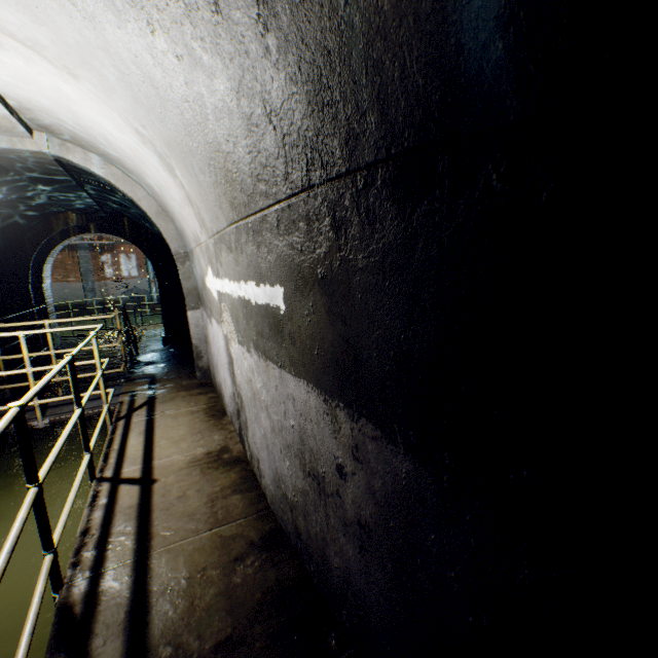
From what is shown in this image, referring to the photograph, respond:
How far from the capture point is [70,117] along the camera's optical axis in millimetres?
3658

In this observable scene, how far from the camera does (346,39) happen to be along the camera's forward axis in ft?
2.79

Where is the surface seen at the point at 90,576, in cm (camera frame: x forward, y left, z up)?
(217, 157, -163)

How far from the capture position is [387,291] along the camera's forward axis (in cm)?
108

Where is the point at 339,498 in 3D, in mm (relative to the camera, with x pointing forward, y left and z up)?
(1616, -53, -831)

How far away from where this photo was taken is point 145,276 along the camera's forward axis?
80.0 feet

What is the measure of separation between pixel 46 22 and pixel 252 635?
3867 millimetres

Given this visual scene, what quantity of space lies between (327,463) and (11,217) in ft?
39.3

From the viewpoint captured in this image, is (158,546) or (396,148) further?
(158,546)

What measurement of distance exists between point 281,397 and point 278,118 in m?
1.53

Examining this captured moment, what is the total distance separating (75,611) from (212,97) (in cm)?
294

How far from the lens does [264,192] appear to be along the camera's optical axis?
158 centimetres

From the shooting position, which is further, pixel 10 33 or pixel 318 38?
pixel 10 33

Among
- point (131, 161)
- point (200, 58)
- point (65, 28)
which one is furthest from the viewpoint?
point (131, 161)

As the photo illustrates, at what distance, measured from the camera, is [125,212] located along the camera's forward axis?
9.58 m

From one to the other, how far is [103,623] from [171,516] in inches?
31.9

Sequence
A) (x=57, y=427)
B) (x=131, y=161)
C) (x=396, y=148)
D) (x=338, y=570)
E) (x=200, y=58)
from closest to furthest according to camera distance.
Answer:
(x=396, y=148), (x=200, y=58), (x=338, y=570), (x=131, y=161), (x=57, y=427)

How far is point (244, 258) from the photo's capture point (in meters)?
2.20

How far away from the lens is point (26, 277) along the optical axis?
9938 mm

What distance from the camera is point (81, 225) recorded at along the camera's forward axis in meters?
10.4

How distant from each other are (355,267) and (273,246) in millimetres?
696

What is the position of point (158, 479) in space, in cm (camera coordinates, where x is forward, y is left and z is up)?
(315, 163, -144)
